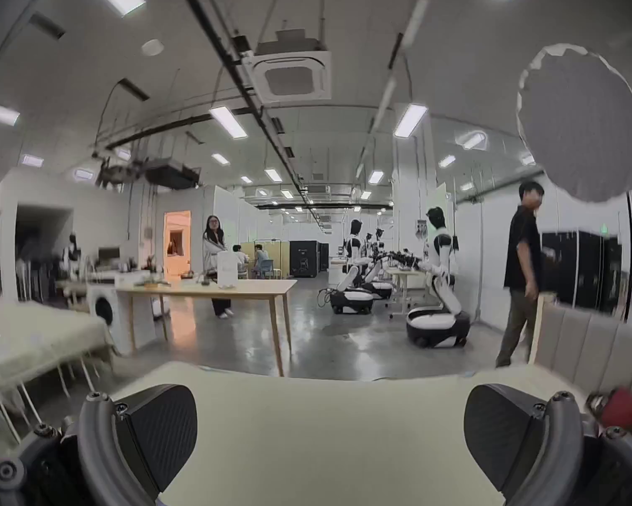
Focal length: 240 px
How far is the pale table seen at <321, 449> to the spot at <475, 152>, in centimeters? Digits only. 888.8
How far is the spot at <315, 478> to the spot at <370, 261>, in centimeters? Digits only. 333.7
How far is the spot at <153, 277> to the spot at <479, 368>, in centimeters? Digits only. 349.6
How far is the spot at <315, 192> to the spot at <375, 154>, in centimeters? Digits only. 264.1
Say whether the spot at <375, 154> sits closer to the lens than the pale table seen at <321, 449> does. No
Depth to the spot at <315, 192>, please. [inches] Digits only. 342.4
